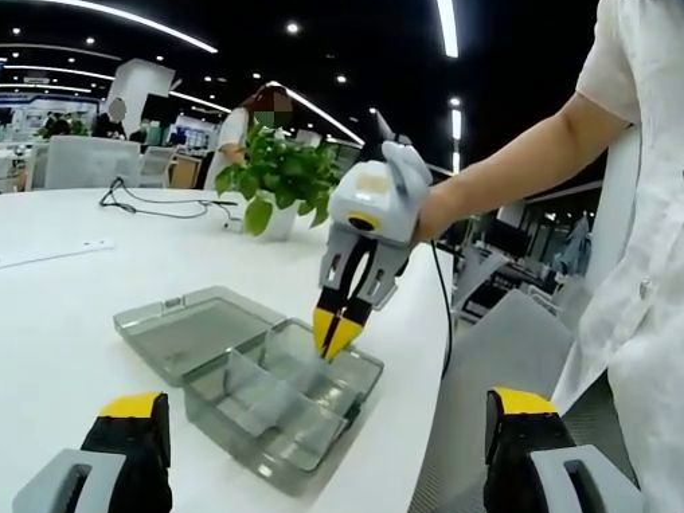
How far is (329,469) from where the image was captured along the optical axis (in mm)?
179

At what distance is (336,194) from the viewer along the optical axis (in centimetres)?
22.0

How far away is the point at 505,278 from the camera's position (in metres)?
2.54

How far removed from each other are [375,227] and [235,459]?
21.4 centimetres

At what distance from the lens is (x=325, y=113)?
16.874 ft

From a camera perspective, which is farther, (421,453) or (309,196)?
(309,196)

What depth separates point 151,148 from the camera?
206.8 centimetres

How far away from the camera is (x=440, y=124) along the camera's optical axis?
14.764 feet

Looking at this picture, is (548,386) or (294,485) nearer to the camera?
(294,485)

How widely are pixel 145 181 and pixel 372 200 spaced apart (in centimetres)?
287.6

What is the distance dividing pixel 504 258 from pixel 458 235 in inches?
133.43

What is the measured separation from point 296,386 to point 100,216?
64.1 cm

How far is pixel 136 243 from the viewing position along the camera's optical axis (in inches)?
17.57

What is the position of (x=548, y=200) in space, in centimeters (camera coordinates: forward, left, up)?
(446.2, -412.6, 115.6)

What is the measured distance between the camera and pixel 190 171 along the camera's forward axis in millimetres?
4196

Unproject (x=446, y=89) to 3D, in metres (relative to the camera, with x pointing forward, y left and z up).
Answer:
(3.412, -1.552, 2.443)

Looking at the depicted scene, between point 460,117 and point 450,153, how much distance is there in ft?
3.79

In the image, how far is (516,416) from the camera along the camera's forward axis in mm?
69

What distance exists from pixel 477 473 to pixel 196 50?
5672mm

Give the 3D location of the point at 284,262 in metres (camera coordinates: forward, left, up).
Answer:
(0.616, 0.127, -0.013)

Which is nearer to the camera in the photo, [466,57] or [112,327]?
[112,327]

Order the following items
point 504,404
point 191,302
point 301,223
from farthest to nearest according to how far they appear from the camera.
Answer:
1. point 301,223
2. point 191,302
3. point 504,404

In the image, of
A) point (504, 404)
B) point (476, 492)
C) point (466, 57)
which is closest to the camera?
point (504, 404)
